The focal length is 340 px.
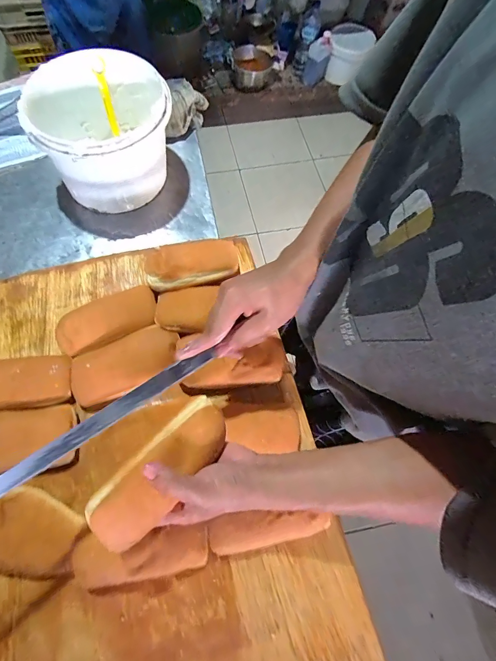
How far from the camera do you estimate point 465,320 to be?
0.229m

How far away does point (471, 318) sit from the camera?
0.225 metres

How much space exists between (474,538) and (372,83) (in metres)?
0.405

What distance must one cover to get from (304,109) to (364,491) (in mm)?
1961

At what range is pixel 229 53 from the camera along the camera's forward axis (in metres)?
1.563

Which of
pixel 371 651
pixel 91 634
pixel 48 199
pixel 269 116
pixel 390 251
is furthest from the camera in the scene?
pixel 269 116

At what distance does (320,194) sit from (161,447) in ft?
5.943

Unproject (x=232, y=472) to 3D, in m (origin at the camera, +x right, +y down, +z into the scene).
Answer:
(-0.021, 0.134, 0.355)

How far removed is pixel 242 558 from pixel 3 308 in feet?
1.610

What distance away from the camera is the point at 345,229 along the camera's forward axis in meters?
0.328

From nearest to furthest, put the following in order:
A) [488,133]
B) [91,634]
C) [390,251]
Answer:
[488,133] → [390,251] → [91,634]

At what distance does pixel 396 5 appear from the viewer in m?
1.547

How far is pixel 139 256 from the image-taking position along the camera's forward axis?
1.799 ft

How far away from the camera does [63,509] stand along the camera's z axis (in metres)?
0.417

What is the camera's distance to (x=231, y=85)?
4.992 ft

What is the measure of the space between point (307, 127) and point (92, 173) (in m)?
1.660

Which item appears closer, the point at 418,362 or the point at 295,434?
the point at 418,362

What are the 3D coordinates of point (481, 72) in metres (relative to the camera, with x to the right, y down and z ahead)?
(0.139, -0.160, 0.211)

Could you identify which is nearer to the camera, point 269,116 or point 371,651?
point 371,651

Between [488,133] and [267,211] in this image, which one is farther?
[267,211]

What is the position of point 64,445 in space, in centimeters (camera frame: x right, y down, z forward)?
(-16.5, 9.8, 29.5)

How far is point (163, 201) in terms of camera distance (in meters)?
0.618

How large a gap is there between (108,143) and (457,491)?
1.792 ft
